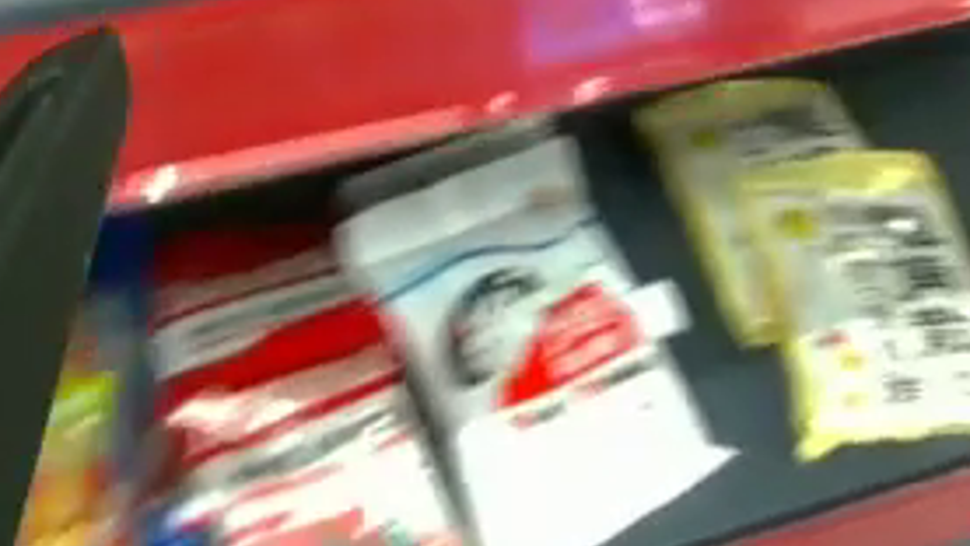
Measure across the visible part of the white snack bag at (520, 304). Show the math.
Physical size ~ 21.5 cm
Endpoints: (460, 171), (621, 529)
Size in the image = sqrt((621 - 460)**2 + (529 - 171)**2) = 393 px
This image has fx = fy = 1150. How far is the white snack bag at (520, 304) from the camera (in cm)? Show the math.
Depth = focal length * physical size / size in the image = 1150 * 21.5 / 393 = 62.9 cm
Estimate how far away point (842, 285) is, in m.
0.66
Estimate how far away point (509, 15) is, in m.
0.26
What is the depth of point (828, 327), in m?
0.64
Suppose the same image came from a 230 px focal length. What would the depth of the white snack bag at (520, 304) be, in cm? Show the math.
Depth = focal length * physical size / size in the image = 230 * 21.5 / 393 = 12.6 cm
